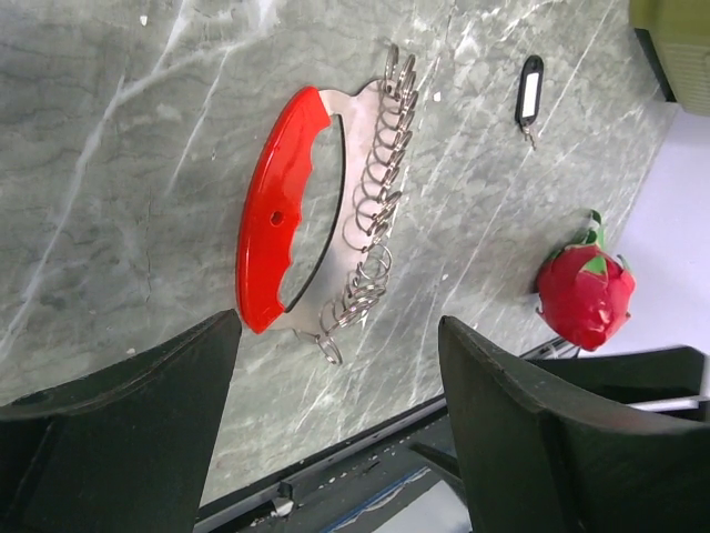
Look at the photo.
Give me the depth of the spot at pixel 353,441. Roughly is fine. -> Seen from the camera, the spot at pixel 353,441 lies at a depth of 0.35 m.
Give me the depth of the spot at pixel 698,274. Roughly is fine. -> Seen from the camera, the spot at pixel 698,274 lies at a depth of 0.68 m.
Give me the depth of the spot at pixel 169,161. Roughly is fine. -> Seen from the camera, the spot at pixel 169,161 lies at a depth of 0.16 m.
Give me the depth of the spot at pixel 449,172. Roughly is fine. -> Seen from the camera, the spot at pixel 449,172 lies at a depth of 0.29 m.
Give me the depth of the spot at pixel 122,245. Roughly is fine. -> Seen from the camera, the spot at pixel 122,245 lies at a depth of 0.16 m.
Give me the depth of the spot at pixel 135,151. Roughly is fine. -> Seen from the camera, the spot at pixel 135,151 lies at a depth of 0.15 m.
